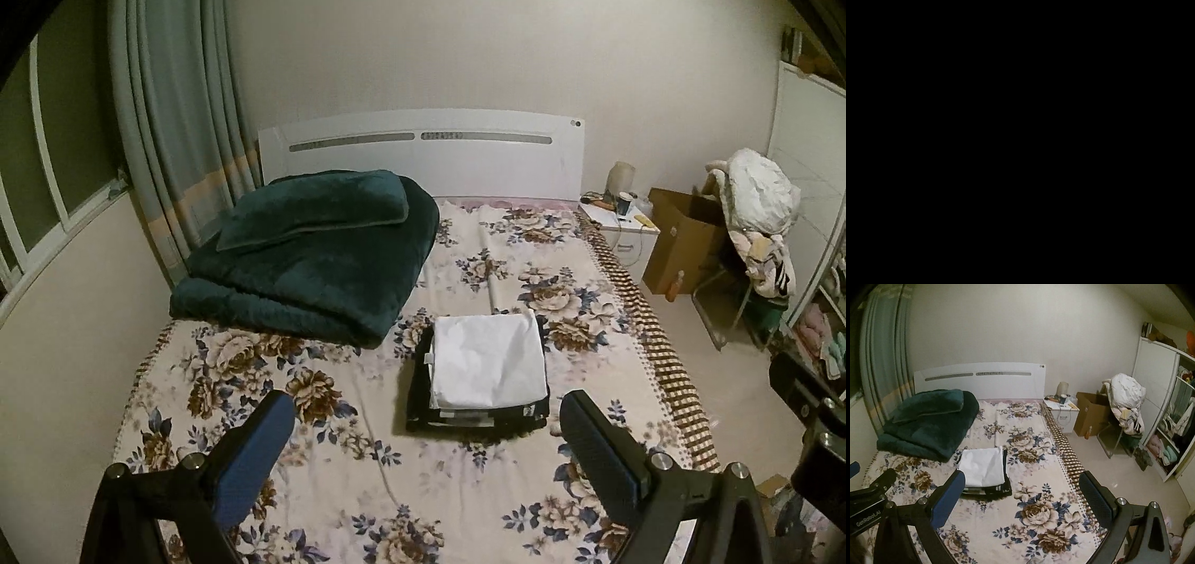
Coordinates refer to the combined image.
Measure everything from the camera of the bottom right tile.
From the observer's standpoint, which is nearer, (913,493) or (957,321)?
(913,493)

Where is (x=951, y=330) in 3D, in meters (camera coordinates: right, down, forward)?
(-0.843, -1.150, 1.202)

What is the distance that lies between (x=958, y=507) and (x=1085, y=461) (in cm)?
148.2

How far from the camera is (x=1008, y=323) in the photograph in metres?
1.29

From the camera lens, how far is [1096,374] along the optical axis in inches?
71.27

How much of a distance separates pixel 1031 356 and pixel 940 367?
1.17 meters

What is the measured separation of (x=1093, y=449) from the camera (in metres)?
1.72

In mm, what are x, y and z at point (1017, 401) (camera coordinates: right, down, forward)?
(-64, -283, 1658)

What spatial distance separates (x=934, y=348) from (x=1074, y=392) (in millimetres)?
2062

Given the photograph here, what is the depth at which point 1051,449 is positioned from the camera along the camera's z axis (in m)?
0.98

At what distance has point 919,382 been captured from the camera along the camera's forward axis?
4.609ft

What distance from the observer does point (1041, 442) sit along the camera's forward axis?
104.6 cm

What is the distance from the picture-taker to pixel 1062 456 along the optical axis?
3.054ft

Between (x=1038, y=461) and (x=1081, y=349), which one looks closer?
(x=1038, y=461)

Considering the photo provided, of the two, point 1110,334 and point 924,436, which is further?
point 1110,334

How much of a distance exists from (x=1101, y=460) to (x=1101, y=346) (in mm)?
1654

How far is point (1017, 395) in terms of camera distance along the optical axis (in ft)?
5.71
